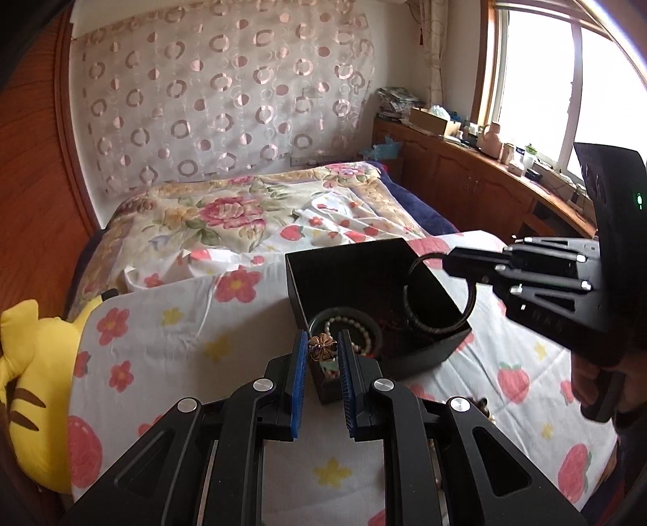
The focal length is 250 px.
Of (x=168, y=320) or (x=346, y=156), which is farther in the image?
(x=346, y=156)

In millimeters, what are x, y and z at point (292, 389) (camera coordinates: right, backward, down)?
(-10, -78, 38)

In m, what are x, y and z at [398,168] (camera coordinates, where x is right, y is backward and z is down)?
(0.580, -1.734, -0.823)

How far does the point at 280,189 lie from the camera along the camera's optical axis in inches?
42.31

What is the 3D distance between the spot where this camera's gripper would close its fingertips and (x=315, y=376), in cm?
6.5

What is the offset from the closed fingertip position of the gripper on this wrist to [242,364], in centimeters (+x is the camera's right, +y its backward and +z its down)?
(-7.2, -7.4, 4.5)

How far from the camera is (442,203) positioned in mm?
1507

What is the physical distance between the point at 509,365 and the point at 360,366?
0.231m

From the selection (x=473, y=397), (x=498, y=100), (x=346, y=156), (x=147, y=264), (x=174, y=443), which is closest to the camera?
(x=174, y=443)

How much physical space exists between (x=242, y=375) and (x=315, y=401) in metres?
0.067

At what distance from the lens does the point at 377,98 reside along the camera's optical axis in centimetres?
173.3

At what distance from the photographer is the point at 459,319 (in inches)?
7.19

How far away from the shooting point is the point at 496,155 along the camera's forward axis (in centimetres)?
119.0

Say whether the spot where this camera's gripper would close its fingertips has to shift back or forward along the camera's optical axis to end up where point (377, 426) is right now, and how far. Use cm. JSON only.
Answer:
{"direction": "back", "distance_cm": 6.5}

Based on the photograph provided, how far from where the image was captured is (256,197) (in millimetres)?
1022

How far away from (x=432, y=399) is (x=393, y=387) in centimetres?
15.0

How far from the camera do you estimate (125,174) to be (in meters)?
1.341

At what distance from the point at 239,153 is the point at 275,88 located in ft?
1.928

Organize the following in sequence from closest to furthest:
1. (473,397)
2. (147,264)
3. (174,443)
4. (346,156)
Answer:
(174,443), (473,397), (147,264), (346,156)

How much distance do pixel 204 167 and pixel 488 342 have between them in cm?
200.4

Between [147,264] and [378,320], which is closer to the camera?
[378,320]

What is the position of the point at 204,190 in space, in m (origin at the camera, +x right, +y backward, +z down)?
(-0.572, -1.049, -0.406)

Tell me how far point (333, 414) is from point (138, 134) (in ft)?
6.709

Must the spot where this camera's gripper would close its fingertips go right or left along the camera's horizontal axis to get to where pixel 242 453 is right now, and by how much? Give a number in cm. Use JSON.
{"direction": "left", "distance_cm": 2.0}

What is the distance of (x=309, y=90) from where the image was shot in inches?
59.70

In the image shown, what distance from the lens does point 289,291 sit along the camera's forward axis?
24.7 cm

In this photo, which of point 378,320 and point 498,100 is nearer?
point 378,320
